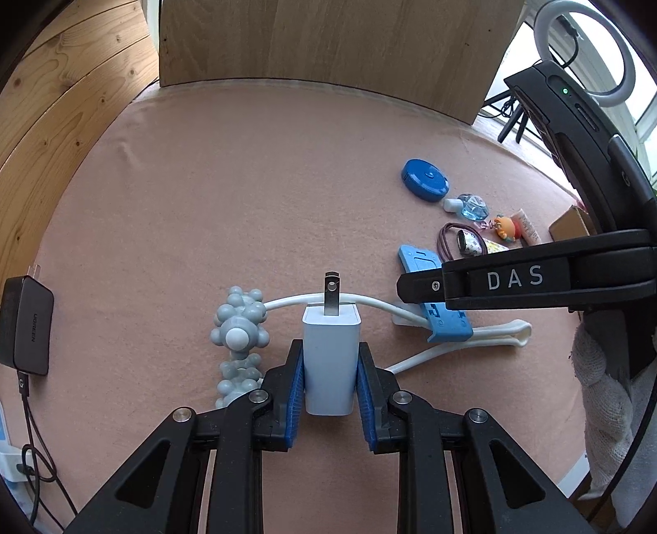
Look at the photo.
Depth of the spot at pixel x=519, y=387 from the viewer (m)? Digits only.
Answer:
0.154
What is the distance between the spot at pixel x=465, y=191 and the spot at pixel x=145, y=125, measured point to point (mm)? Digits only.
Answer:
378
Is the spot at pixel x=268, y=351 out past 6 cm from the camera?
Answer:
yes
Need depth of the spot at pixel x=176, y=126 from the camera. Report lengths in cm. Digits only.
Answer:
20.7
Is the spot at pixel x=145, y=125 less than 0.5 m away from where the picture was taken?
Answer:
yes
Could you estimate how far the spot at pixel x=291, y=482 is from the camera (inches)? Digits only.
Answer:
4.0
